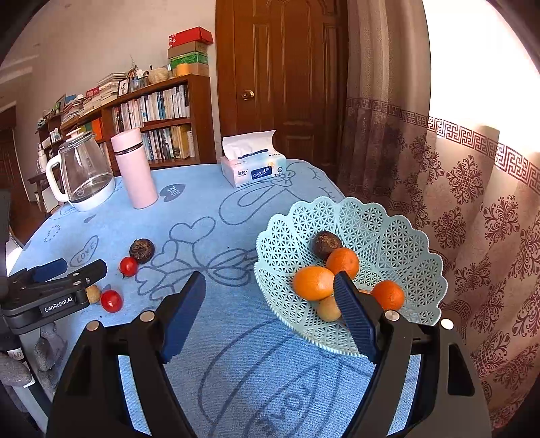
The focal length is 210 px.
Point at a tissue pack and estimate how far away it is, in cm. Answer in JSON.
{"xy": [259, 166], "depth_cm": 42.4}
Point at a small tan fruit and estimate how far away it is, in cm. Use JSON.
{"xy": [329, 312], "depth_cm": 17.8}
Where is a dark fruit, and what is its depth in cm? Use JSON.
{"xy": [141, 250], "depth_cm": 25.1}
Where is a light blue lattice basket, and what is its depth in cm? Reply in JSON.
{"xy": [390, 250], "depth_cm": 24.0}
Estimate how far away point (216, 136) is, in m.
1.271
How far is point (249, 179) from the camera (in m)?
0.428
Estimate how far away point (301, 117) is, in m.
1.130
